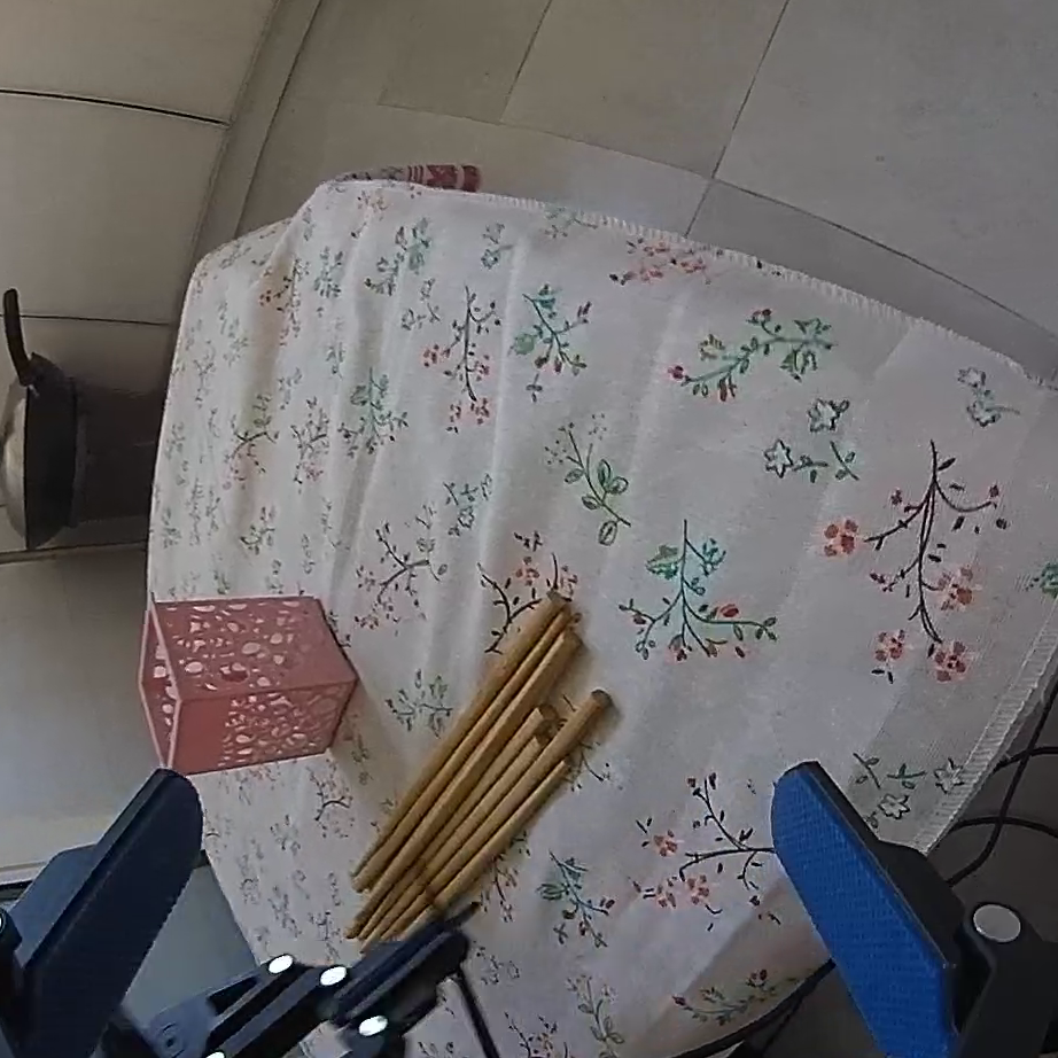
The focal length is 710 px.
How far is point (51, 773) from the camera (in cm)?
79.3
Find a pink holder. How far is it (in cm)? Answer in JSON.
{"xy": [241, 683], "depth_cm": 33.6}
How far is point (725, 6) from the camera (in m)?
0.43
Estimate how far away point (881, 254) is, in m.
0.38
